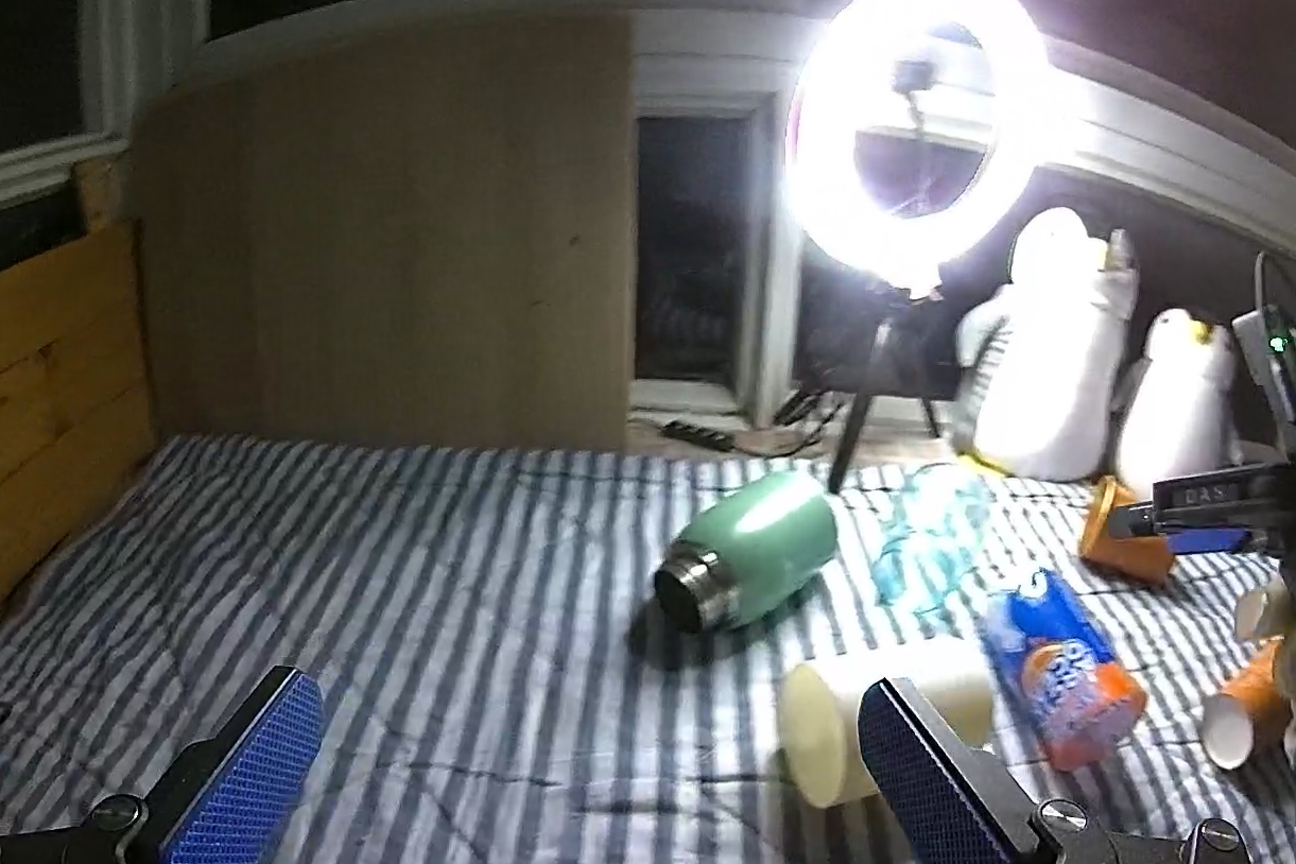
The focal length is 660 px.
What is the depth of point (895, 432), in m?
0.66
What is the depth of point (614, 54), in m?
0.48
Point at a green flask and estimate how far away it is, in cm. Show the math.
Position in the image: (745, 554)
Opposite edges: (714, 504), (777, 604)
Size in the image = √((777 − 714)² + (604 − 504)²) = 118 px
Real size ≈ 7.4 cm
Distance = focal length × real size / size in the image = 660 × 7.4 / 118 = 41.4 cm
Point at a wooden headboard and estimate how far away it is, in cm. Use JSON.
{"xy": [44, 439], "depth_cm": 49.3}
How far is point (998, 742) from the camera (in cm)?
30.8
